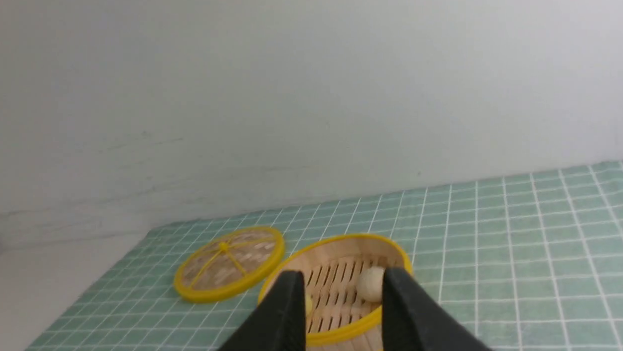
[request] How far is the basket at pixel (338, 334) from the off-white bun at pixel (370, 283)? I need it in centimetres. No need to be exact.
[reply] As the crow flies, the basket at pixel (338, 334) to the off-white bun at pixel (370, 283) is 10 cm.
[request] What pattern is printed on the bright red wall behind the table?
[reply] The wall is not bright red but plain pale grey, with no printed pattern.
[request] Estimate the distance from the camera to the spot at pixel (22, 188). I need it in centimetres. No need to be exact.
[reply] The camera depth at the spot at pixel (22, 188) is 131 cm.
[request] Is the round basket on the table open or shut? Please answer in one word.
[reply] Open
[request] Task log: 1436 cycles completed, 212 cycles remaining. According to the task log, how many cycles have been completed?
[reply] 1436 cycles
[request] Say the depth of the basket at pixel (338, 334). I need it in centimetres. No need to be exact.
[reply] The basket at pixel (338, 334) is at a depth of 54 cm.
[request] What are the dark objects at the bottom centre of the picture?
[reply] The fingers of a gripper
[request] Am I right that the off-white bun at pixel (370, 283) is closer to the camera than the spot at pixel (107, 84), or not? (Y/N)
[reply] Y
